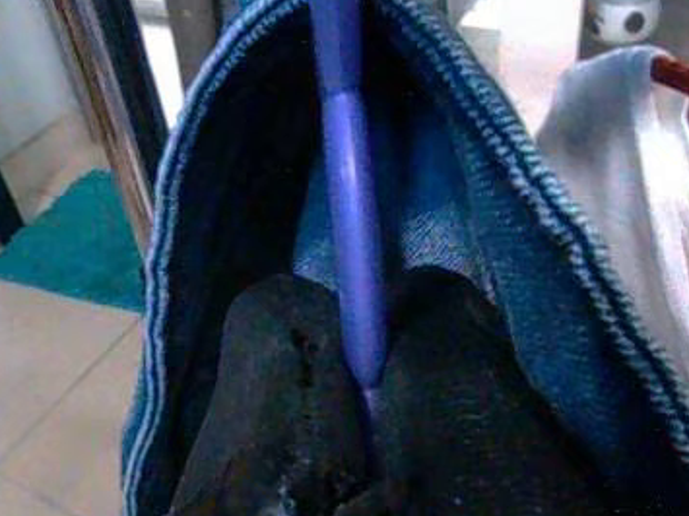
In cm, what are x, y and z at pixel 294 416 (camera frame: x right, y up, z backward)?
(-0.4, -1.3, -6.4)

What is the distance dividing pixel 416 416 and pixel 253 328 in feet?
0.06

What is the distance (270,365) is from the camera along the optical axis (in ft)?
0.23

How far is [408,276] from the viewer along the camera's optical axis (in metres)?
0.09

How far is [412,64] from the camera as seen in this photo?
81mm

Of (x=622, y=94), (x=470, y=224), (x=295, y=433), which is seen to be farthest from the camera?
(x=622, y=94)

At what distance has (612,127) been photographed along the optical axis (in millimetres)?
199

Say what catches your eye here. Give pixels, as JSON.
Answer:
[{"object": "purple hanger", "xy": [336, 84]}]

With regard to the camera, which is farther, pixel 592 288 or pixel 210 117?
pixel 210 117

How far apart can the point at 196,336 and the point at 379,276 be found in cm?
3.9

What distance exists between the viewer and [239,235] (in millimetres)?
105

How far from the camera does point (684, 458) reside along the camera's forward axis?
0.07 meters

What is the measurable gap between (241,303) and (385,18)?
0.106 ft

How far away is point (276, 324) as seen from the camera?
0.243 ft

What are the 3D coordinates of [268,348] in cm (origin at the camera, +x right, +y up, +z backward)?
(-0.7, -0.8, -7.1)

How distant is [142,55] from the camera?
217 millimetres

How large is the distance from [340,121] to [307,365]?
0.03 m
